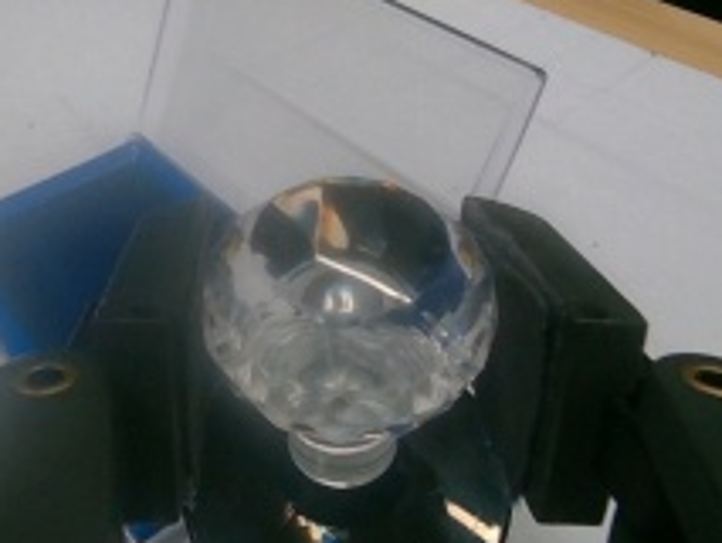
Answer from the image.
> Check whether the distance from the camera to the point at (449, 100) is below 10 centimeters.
no
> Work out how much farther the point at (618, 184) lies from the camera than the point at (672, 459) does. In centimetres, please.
22.7 centimeters
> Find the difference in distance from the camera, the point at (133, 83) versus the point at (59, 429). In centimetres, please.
26.3 centimeters
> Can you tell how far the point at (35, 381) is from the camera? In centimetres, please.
6.8 centimeters
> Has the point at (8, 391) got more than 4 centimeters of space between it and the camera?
yes
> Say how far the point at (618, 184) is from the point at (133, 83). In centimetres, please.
21.1 centimeters
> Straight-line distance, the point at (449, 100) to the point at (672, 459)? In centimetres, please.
13.8 centimeters
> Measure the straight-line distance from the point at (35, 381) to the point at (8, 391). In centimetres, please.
0.3 centimeters
